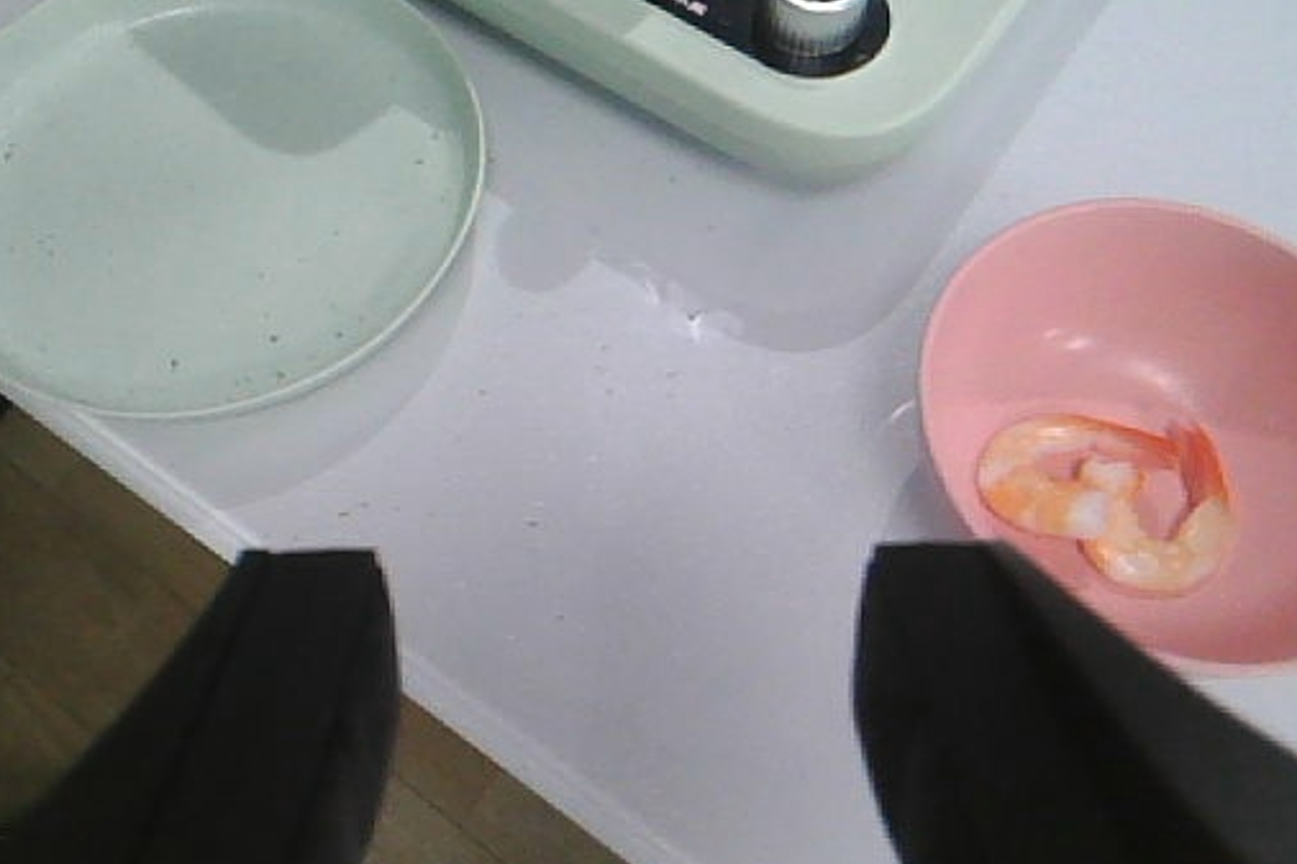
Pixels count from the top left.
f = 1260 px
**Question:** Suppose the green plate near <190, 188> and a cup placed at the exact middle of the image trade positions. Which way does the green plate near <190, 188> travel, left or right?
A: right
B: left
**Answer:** A

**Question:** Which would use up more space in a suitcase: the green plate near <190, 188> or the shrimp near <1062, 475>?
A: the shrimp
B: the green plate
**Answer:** B

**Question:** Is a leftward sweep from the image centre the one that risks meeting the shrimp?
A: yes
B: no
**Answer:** B

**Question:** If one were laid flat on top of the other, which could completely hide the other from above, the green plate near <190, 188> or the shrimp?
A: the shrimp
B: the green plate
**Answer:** B

